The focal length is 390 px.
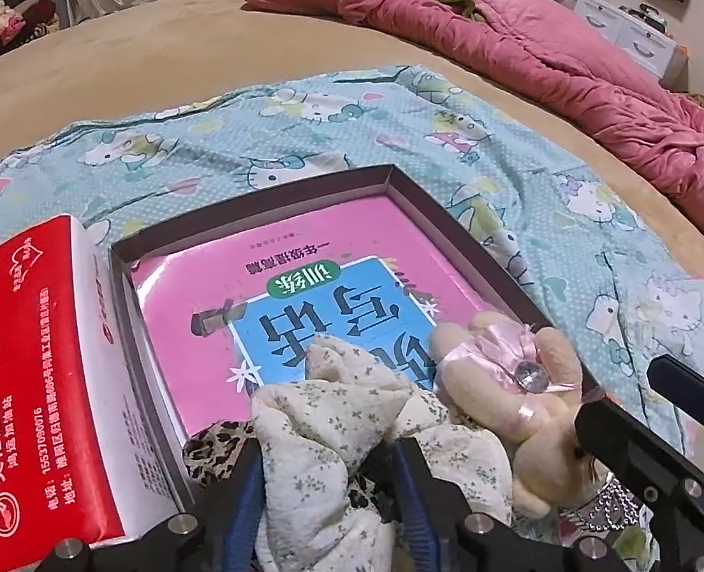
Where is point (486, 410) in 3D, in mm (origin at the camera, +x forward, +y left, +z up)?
(137, -51, -46)

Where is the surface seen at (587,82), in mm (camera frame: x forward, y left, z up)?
(521, -402, 368)

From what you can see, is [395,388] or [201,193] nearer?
[395,388]

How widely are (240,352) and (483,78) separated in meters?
0.671

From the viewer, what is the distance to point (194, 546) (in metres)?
0.062

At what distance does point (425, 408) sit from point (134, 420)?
11.8cm

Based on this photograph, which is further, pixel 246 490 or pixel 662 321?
pixel 662 321

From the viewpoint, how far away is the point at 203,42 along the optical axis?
0.624 m

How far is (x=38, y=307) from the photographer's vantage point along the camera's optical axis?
0.422 feet

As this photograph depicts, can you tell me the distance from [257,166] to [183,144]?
87 mm

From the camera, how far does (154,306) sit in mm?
220

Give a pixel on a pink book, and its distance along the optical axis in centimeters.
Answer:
(211, 349), 21.0 centimeters

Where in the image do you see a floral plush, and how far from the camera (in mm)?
[338,413], 109 mm

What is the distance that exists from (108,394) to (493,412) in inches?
5.83

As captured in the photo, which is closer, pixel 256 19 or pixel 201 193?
pixel 201 193

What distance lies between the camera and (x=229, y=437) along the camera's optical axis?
14.7cm

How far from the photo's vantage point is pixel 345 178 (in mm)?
297

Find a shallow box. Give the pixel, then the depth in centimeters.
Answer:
(457, 248), 27.7 centimeters

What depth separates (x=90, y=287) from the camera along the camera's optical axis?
15.7 cm

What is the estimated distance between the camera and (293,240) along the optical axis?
27.3cm
